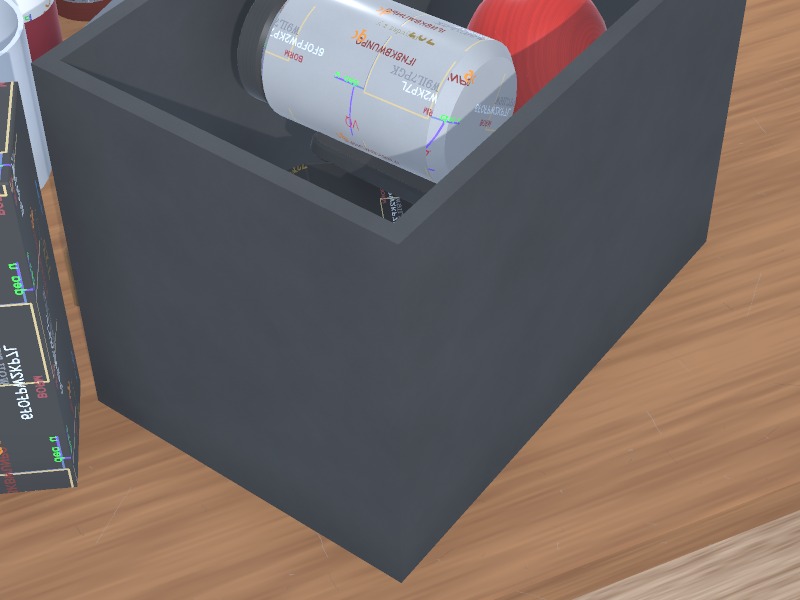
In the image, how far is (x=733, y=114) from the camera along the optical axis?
1048 millimetres

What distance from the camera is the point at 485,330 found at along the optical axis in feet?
2.444

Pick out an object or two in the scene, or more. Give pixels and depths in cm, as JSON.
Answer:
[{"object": "jar", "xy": [379, 78], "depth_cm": 74.7}]

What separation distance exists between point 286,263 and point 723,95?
303mm

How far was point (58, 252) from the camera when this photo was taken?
0.959m

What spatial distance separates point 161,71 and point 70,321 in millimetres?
192

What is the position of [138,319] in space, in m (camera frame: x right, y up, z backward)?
(-0.126, -0.009, -0.798)

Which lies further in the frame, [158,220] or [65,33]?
[65,33]

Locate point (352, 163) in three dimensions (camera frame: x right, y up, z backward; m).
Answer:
(-0.023, 0.065, -0.782)

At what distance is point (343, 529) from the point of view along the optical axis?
0.795 metres

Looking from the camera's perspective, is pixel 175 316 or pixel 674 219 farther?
pixel 674 219

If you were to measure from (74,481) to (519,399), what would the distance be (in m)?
0.227

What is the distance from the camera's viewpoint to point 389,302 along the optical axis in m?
0.663

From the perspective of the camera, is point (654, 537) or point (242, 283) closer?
point (242, 283)

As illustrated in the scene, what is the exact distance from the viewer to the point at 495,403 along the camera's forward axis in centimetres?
79.3

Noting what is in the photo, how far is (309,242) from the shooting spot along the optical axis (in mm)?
673

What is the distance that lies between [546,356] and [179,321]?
184 mm

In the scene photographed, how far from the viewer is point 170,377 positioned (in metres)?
0.812
